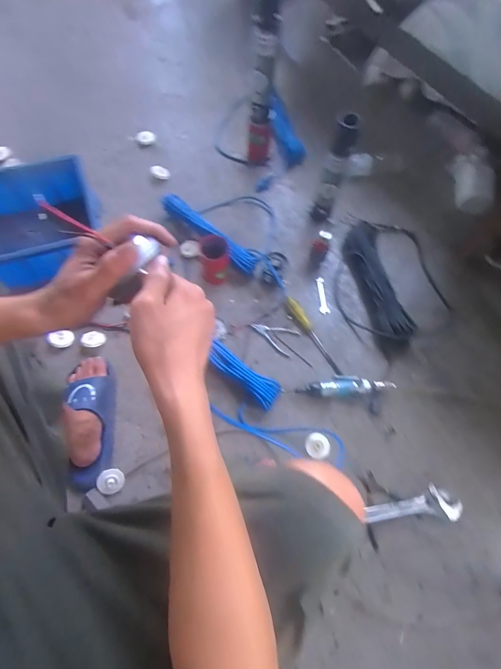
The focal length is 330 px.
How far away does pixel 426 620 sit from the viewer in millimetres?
683

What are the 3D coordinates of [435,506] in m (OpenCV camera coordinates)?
(0.414, 0.384, 0.746)

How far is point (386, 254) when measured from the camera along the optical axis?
3.280 ft

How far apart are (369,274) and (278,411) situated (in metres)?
0.470

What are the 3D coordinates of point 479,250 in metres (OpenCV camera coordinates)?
(0.708, -0.259, 1.033)

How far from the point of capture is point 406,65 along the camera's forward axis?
50.30 inches

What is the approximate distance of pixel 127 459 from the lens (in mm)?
786

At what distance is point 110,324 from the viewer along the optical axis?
89.4cm

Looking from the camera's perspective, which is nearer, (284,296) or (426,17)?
(284,296)

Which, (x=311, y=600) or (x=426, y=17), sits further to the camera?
(x=426, y=17)

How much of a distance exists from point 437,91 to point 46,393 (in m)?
1.566

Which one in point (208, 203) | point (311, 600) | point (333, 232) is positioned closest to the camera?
point (311, 600)

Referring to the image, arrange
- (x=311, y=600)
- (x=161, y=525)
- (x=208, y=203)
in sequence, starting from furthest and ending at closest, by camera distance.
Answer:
(x=208, y=203)
(x=161, y=525)
(x=311, y=600)

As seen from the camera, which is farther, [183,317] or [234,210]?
[234,210]

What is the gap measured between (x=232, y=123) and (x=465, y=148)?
2.723 ft

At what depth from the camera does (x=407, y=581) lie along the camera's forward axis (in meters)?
0.705

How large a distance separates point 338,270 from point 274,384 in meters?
0.405

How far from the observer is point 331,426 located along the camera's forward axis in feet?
2.639

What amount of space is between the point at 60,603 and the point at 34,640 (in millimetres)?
31

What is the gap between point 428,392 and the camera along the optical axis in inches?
33.98

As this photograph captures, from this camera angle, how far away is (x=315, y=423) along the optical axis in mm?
803

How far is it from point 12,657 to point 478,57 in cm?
178.6

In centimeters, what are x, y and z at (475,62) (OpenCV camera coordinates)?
(77.5, -93.5, 115.1)
